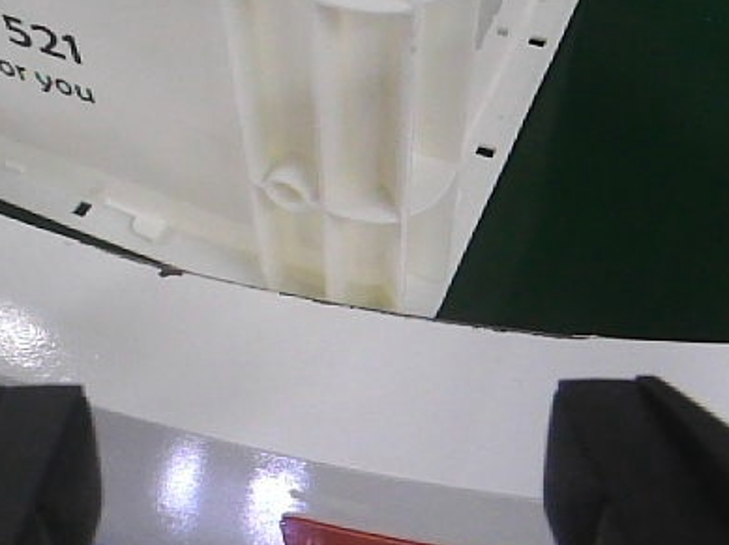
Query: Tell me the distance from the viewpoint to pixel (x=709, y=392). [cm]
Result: Its depth is about 31.8 centimeters.
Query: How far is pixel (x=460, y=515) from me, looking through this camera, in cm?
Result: 32.7 centimeters, roughly.
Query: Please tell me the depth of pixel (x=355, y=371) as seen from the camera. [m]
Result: Maybe 0.325 meters.
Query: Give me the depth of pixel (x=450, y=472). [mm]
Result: Roughly 308 millimeters from the viewpoint.
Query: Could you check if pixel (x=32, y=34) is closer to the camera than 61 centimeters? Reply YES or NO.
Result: YES
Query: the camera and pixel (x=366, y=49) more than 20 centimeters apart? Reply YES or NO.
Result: YES
